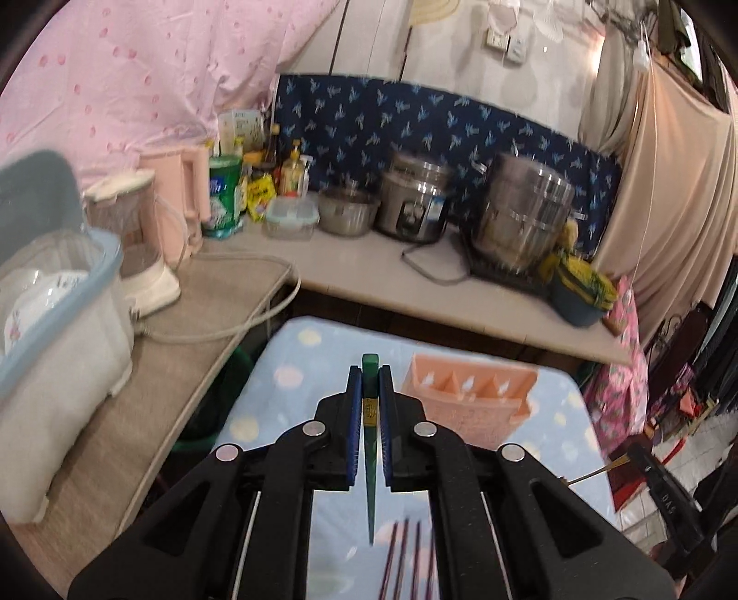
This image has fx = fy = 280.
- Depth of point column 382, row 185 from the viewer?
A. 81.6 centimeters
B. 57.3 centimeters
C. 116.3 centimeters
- A. 81.6 centimeters
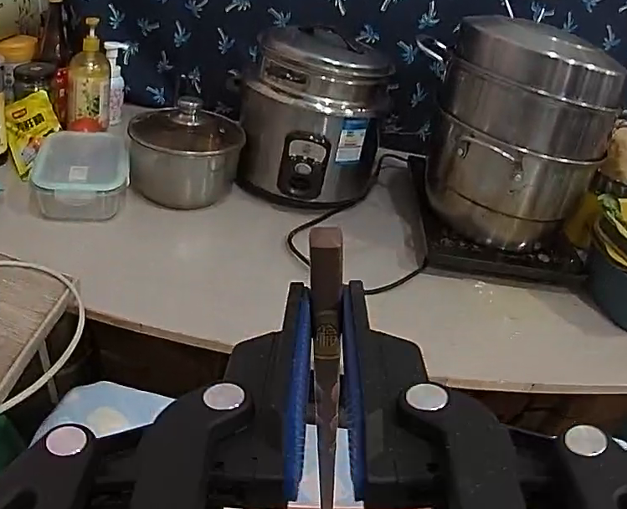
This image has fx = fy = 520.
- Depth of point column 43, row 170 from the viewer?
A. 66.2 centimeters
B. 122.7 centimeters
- A. 66.2 centimeters
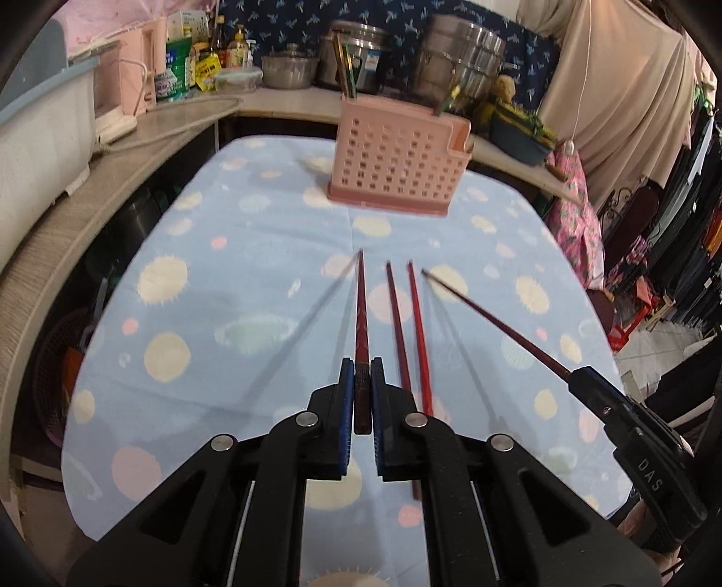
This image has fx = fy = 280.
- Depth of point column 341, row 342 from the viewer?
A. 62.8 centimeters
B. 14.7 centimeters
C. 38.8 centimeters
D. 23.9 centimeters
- D. 23.9 centimeters
